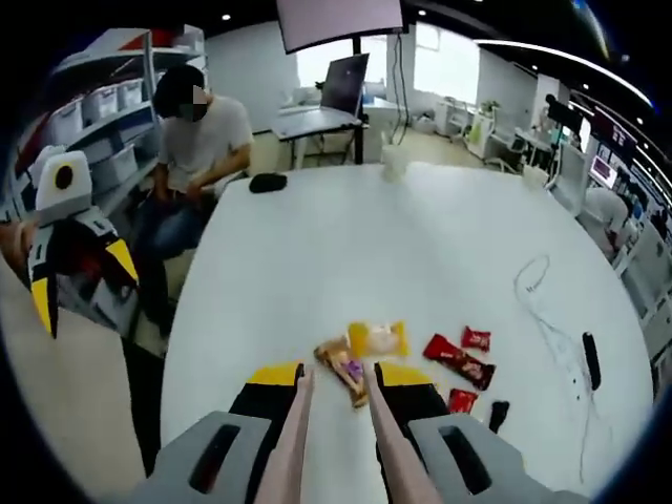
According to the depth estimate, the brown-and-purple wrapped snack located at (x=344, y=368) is 21.4 cm from the camera.
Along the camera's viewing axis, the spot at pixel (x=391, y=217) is 42.2 cm out.
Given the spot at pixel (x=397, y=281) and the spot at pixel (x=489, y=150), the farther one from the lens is the spot at pixel (x=489, y=150).
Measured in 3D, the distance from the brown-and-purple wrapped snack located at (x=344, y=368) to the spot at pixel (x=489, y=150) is 392.2 cm.
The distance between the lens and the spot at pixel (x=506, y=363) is 21.0 cm.
